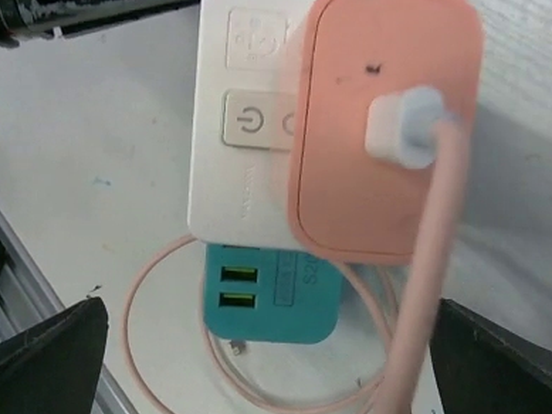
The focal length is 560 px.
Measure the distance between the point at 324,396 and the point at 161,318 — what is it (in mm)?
101

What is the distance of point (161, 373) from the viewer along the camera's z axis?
285mm

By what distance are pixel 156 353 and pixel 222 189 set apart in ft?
0.61

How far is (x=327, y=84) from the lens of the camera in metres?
0.10

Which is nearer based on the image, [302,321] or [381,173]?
[381,173]

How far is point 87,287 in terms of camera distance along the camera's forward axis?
1.061 ft

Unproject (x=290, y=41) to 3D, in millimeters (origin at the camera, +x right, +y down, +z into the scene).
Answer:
(3, -36, 126)

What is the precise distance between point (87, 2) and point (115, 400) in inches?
8.81

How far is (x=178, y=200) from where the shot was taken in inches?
11.02

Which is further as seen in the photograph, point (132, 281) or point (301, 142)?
point (132, 281)

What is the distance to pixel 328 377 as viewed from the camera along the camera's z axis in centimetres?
22.6

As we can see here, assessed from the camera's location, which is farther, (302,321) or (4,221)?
(4,221)

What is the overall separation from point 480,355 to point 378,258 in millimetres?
31

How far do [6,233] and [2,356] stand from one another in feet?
1.01

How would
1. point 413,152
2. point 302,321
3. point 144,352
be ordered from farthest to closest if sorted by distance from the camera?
point 144,352, point 302,321, point 413,152

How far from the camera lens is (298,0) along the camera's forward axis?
0.13 m

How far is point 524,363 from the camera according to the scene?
9.5cm

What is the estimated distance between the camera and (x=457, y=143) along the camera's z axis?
8.6 centimetres

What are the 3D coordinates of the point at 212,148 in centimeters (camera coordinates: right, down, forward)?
(-1.4, -1.3, 12.6)

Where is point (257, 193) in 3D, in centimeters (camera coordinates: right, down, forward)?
(-0.4, -0.3, 12.8)

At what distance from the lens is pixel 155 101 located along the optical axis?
11.43 inches

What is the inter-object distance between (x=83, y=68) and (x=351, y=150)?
269 mm

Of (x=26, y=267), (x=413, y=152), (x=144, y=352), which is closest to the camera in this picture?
(x=413, y=152)
